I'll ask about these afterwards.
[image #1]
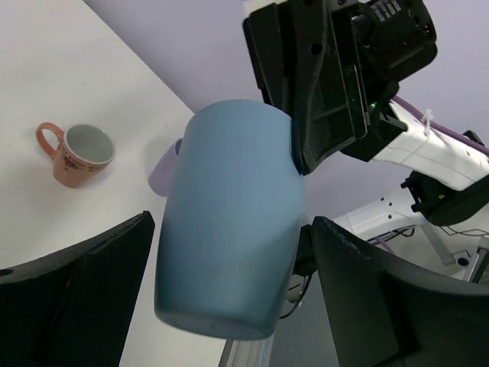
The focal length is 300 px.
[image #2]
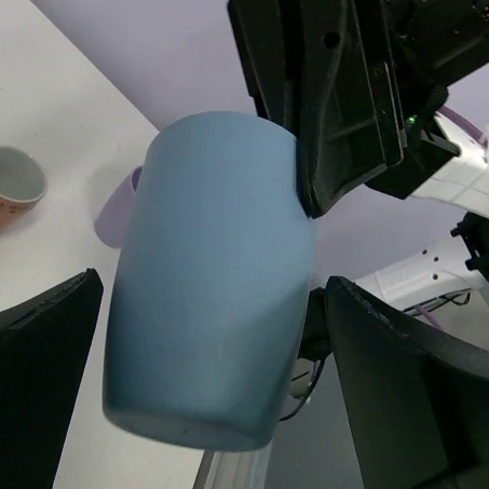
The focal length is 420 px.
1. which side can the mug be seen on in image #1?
Left
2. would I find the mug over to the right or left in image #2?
Left
